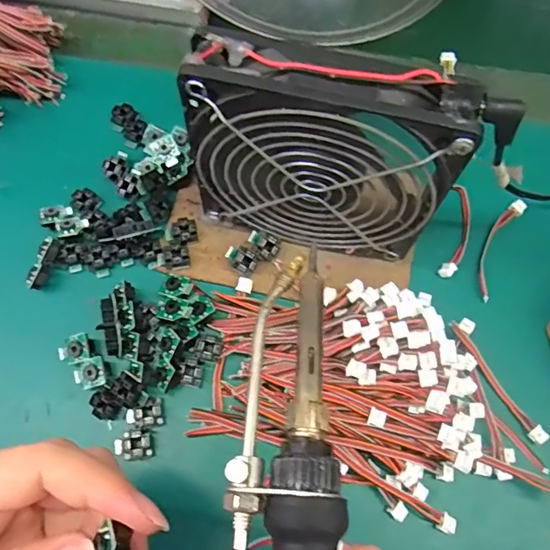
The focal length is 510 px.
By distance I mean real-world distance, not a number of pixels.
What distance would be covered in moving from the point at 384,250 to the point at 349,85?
116 mm

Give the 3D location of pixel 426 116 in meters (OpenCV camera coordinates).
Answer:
(0.057, -0.060, 0.189)

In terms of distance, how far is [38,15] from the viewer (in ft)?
1.072

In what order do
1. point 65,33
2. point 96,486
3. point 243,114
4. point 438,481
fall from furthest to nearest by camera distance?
1. point 65,33
2. point 438,481
3. point 243,114
4. point 96,486

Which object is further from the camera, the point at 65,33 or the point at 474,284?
the point at 65,33

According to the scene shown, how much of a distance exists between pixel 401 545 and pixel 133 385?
0.500 feet

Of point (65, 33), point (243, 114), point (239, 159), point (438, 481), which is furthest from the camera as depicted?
point (65, 33)

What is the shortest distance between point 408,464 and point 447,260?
0.120 m

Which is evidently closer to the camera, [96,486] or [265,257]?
[96,486]

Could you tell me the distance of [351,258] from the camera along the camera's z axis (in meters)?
0.298

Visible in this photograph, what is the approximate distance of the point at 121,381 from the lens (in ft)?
0.831

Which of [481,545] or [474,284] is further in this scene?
[474,284]

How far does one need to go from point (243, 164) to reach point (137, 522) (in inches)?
6.05

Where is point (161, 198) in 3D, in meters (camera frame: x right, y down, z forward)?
(-0.067, -0.045, 0.300)

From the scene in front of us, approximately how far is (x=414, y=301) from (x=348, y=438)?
7.9 cm

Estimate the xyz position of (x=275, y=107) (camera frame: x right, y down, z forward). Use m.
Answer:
(0.000, -0.066, 0.198)

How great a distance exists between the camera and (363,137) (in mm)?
206

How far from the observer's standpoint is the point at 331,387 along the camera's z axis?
0.254 metres

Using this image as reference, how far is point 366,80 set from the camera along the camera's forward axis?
19.3 cm

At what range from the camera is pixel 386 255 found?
11.47 inches

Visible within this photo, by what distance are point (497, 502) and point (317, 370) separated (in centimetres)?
16.8

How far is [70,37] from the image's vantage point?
35.8cm

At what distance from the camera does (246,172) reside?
24.0 centimetres
